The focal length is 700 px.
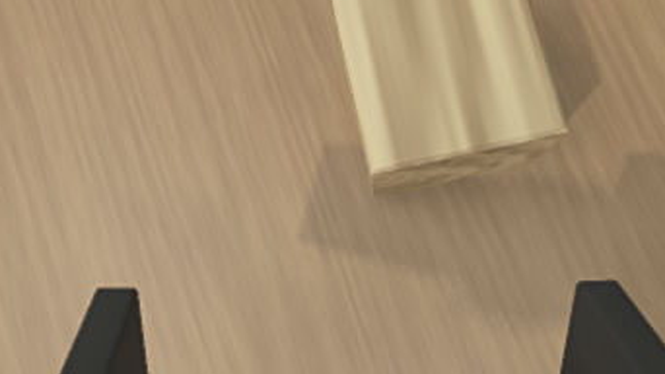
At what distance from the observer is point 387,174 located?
0.462 feet

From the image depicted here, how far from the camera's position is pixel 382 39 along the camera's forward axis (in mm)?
140

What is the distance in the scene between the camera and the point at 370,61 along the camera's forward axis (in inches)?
5.50

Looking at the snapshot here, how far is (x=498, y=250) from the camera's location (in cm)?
17.0

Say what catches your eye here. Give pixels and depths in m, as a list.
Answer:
- cube (448,74): 0.138 m

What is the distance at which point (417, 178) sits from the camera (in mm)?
155

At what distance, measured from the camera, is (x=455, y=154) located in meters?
0.137

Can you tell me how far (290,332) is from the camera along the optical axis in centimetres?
17.1

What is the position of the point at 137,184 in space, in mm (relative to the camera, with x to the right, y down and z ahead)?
(-51, -1, 179)

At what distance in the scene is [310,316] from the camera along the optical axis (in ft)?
0.562
